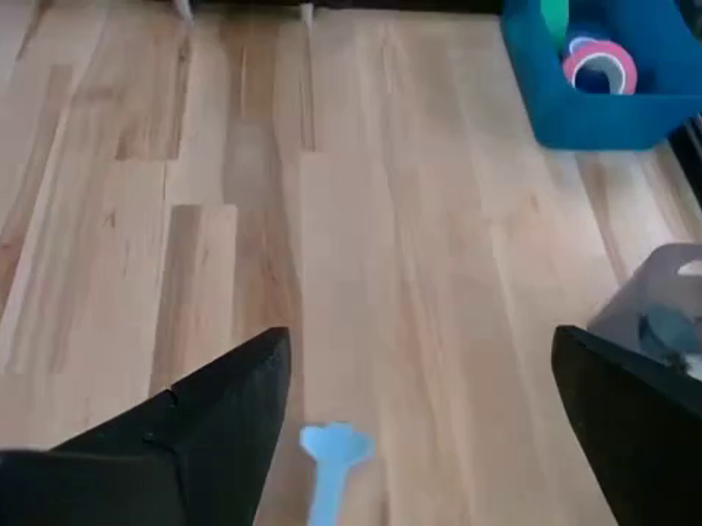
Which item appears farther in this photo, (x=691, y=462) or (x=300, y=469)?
(x=300, y=469)

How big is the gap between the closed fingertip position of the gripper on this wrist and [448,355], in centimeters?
19.8

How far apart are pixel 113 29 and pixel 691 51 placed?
0.48 meters

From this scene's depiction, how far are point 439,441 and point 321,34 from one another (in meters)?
0.36

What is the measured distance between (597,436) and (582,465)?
0.728ft

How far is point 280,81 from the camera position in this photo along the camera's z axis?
15.81 inches

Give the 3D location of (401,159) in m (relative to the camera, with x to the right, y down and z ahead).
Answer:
(0.040, -0.080, 0.369)

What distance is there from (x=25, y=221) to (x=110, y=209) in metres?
0.05

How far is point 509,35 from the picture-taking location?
17.03 inches

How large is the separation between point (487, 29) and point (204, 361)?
0.39m

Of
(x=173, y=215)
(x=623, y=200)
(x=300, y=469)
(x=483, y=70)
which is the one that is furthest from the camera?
(x=483, y=70)

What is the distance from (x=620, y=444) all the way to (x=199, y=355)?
25.3 cm

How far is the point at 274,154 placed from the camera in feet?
1.20

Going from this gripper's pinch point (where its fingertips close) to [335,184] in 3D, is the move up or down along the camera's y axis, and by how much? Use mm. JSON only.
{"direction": "up", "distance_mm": 77}

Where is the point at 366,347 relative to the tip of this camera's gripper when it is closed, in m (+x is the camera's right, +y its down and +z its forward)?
(-0.008, 0.033, 0.190)

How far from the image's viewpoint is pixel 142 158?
35.7cm

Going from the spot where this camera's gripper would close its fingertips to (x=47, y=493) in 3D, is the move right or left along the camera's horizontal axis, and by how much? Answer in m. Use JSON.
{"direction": "left", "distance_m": 0.044}

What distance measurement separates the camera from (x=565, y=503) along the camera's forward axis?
0.850 feet

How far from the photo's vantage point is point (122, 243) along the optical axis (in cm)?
32.4

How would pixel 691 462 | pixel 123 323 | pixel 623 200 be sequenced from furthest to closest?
pixel 623 200
pixel 123 323
pixel 691 462

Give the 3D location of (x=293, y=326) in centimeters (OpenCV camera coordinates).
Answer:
(-3.6, 4.0, 30.2)

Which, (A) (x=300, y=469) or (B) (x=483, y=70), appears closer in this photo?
(A) (x=300, y=469)

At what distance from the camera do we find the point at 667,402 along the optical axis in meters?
0.07

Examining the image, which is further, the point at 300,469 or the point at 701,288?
the point at 701,288

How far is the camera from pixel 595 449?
0.09m

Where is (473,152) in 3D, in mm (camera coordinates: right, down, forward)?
(98, -89, 377)

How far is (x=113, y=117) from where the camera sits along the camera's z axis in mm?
374
